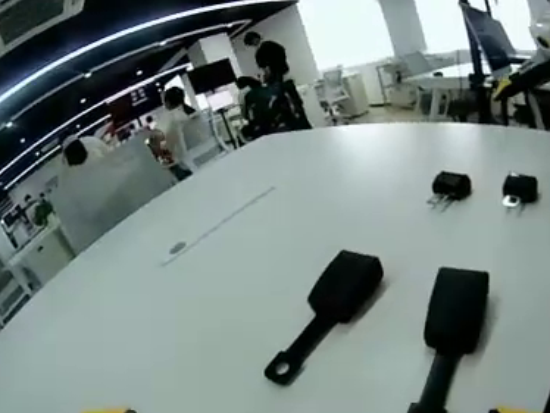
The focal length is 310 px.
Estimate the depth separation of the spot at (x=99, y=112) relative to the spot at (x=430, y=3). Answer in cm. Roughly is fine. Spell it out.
Two hundred thirty-six centimetres.
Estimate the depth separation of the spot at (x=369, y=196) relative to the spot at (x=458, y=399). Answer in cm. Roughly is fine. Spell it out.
Thirty centimetres.
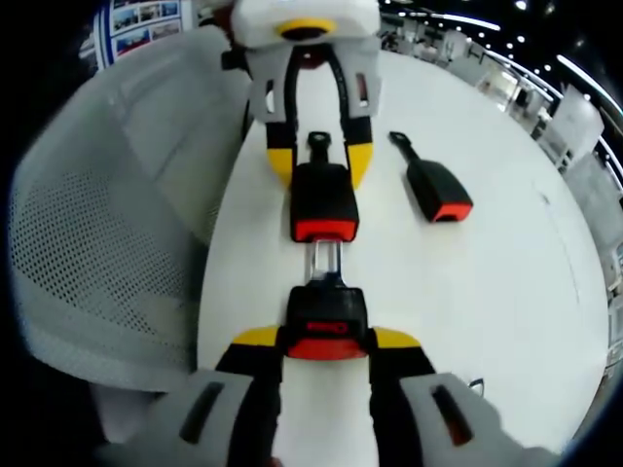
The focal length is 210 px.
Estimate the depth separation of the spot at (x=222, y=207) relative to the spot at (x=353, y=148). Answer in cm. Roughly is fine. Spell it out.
Three centimetres.
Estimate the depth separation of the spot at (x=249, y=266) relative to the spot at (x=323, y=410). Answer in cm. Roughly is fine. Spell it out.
Five centimetres.
